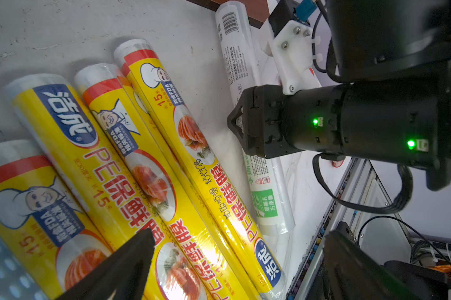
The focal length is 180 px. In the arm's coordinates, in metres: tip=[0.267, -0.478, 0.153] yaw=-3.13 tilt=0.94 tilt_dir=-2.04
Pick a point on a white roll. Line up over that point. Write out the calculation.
White roll: at (269, 191)
Spot straight below the gripper: (191, 225)
Gap right in the picture ≈ 0.101 m
Gap up in the picture ≈ 0.032 m
Picture right, in the arm's axes = (cos(yaw), sin(yaw)) = (cos(-3.13), sin(-3.13)) = (-1.000, -0.012)
Picture up, in the arm's axes = (-sin(yaw), cos(yaw)) = (0.012, -1.000)
Move = gap right * picture right + gap up * picture up = 0.101 * (-1.000, -0.012) + 0.032 * (0.012, -1.000) = (-0.101, -0.033) m
New position = tip + move = (0.267, -0.478) + (-0.101, -0.033) = (0.166, -0.511) m
Distance to move = sqrt((-0.101)^2 + (-0.033)^2) = 0.106 m
Lined up already (within 0.02 m)? 0.106 >= 0.02, so no
